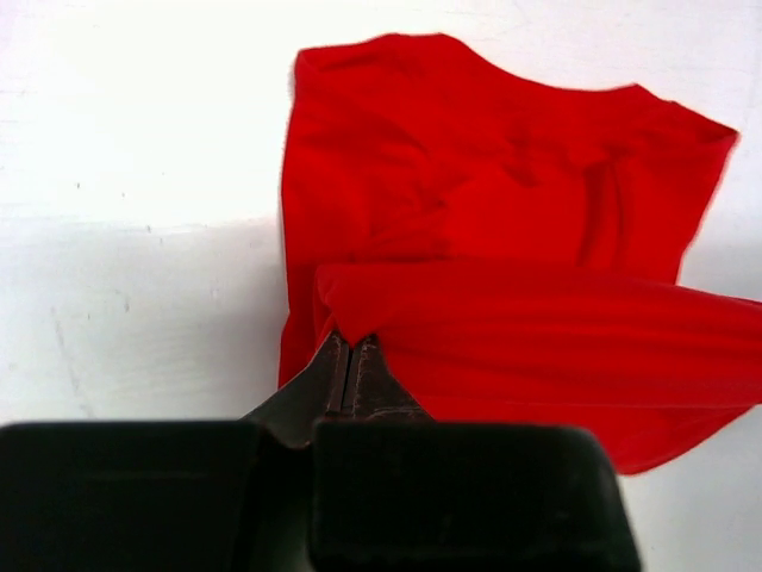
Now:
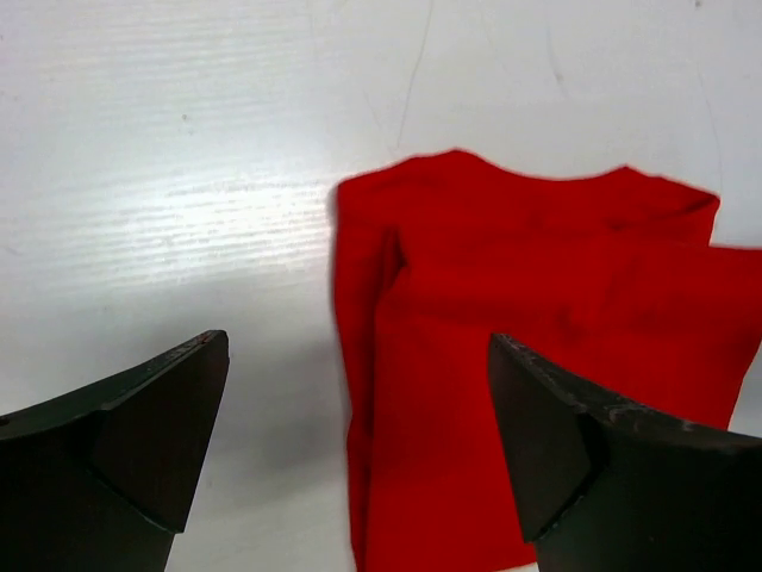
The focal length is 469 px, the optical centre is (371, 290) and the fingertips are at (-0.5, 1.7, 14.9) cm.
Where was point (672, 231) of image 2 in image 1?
[675, 161]
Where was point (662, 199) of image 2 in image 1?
[673, 127]
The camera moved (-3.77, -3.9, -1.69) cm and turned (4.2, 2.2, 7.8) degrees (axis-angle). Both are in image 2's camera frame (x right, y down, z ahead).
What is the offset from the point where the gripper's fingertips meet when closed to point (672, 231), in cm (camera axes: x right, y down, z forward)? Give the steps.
In image 1: (675, 161)
Lens distortion: small
Corrected for the turn = (675, 161) rotated by (-4.2, -2.2, -7.8) degrees = (627, 163)
Parallax in y = 163 - 231 = -68 px
Pixels from centre = 163 - 290 = -127 px
Depth = (focal length * move down - pixels from centre * move ahead) / parallax = (469 * (-3.9) - (-127) * (-1.69)) / (-68) = (-1829.1 - 214.63) / (-68) = -2043.73 / (-68) = 30.1 cm
Right of the camera: about 19.6 cm
Down from the camera: about -3.8 cm
From the fingertips = (right, down, depth) - fingertips = (19.6, -3.8, 30.1) - (-0.5, 1.7, 14.9) = (20.1, -5.5, 15.2) cm
Would closing now pinch that exact spot? no
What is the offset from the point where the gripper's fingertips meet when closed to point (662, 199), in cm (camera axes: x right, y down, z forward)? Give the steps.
In image 1: (673, 127)
Lens distortion: small
Corrected for the turn = (673, 127) rotated by (-4.2, -2.2, -7.8) degrees = (620, 132)
Parallax in y = 132 - 199 = -67 px
Pixels from centre = 132 - 290 = -158 px
Depth = (focal length * move down - pixels from centre * move ahead) / parallax = (469 * (-3.9) - (-158) * (-1.69)) / (-67) = (-1829.1 - 267.02) / (-67) = -2096.12 / (-67) = 31.3 cm
Right of the camera: about 19.6 cm
Down from the camera: about -6.1 cm
From the fingertips = (right, down, depth) - fingertips = (19.6, -6.1, 31.3) - (-0.5, 1.7, 14.9) = (20.1, -7.8, 16.4) cm
Would closing now pinch that exact spot? no
